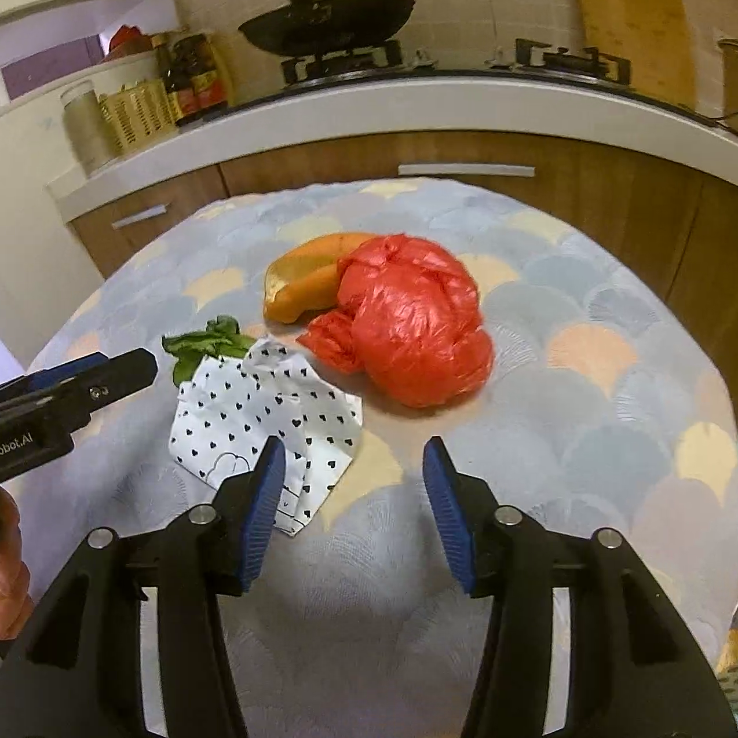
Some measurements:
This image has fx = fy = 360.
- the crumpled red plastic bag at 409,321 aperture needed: 7.9 centimeters
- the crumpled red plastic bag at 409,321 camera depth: 14.3 centimeters
